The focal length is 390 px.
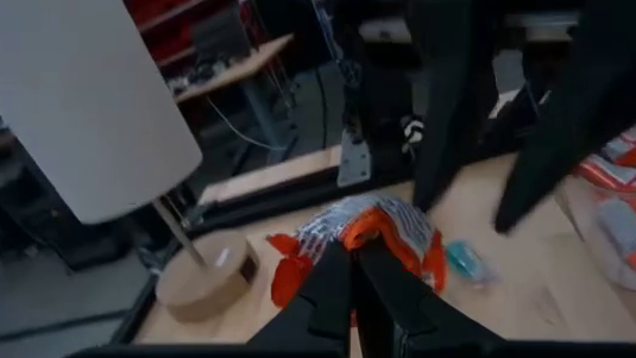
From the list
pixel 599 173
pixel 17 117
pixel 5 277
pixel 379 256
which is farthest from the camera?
pixel 5 277

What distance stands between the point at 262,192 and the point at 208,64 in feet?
7.264

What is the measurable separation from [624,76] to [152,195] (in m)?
0.388

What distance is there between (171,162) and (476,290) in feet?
1.090

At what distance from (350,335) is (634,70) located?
112 mm

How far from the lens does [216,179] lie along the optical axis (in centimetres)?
285.2

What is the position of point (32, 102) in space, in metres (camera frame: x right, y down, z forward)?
(-0.260, -0.069, 0.343)

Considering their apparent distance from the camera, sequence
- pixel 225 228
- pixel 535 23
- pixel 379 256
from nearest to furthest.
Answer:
pixel 379 256
pixel 535 23
pixel 225 228

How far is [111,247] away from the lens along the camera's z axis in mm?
2586

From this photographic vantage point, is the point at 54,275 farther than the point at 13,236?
No

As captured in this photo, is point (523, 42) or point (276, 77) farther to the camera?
point (276, 77)

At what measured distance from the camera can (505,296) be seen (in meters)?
0.339

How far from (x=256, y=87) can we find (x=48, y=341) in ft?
6.652

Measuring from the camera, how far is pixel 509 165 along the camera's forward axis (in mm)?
490

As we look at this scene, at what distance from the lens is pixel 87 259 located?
2.656 meters

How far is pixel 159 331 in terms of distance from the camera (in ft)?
1.579

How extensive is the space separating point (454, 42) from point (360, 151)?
473 mm

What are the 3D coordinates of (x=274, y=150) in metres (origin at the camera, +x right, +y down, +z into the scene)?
(-0.340, -0.216, 2.963)

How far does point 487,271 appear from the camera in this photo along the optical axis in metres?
0.367

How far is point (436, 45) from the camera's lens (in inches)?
5.69

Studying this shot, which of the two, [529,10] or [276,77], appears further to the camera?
[276,77]

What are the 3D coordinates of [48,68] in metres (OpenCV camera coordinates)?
(-0.242, -0.099, 0.340)

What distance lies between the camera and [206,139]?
11.968 feet
